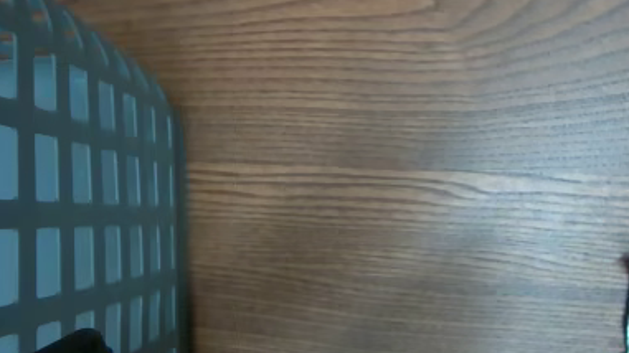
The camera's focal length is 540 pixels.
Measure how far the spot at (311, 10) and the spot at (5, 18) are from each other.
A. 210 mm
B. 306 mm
A. 210 mm
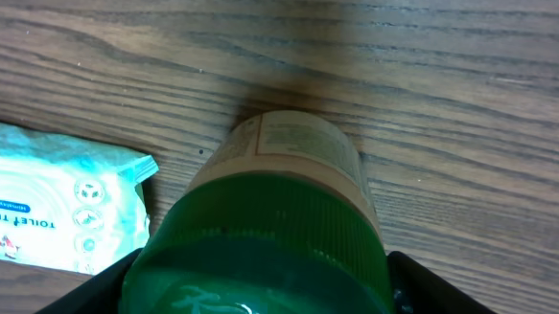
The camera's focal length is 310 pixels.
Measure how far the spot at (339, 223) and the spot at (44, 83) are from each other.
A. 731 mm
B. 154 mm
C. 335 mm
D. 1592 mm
B. 154 mm
